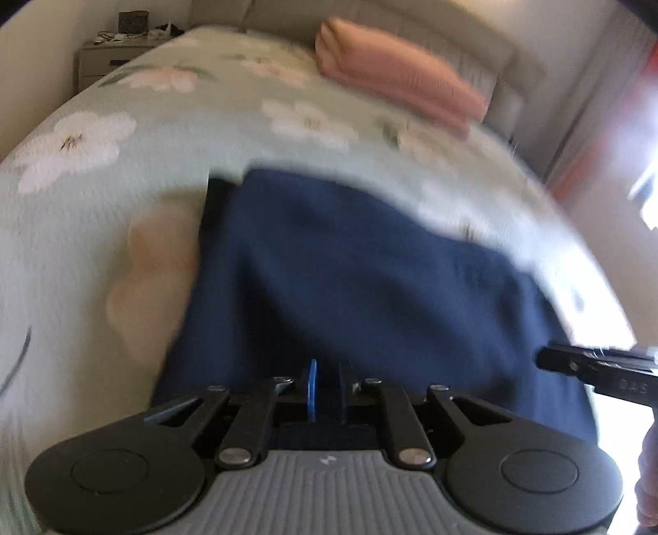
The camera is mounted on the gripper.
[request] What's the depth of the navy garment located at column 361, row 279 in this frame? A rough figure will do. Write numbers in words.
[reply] twenty-five centimetres
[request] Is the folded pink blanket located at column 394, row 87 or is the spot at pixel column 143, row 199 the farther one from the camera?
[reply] the folded pink blanket located at column 394, row 87
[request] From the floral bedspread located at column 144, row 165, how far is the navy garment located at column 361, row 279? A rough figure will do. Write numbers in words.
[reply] twenty-eight centimetres
